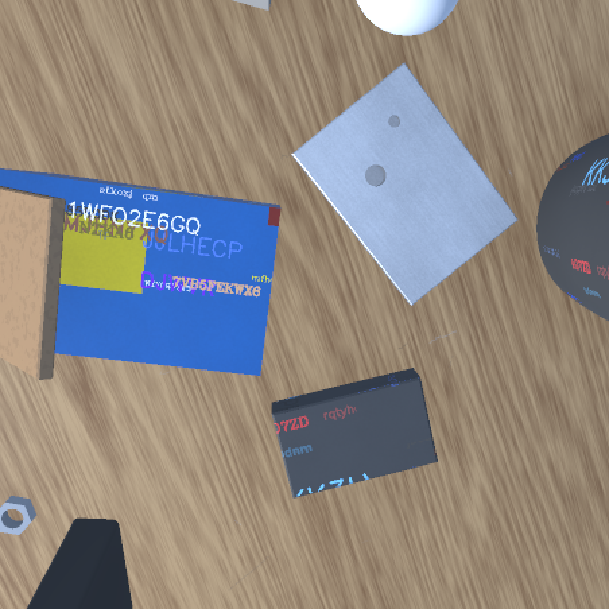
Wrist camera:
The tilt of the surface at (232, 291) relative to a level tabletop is 0°.
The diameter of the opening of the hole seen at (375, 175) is 8 mm.
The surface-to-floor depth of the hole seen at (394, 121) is 3 mm.
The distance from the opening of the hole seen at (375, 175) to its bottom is 7 mm.
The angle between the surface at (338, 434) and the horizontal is 0°.
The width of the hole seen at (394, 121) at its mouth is 5 mm.
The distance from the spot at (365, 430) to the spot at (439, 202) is 94 mm.
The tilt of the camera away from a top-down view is 9°.
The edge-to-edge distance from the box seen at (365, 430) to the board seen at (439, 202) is 27 mm.
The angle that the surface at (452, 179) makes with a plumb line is 90°.
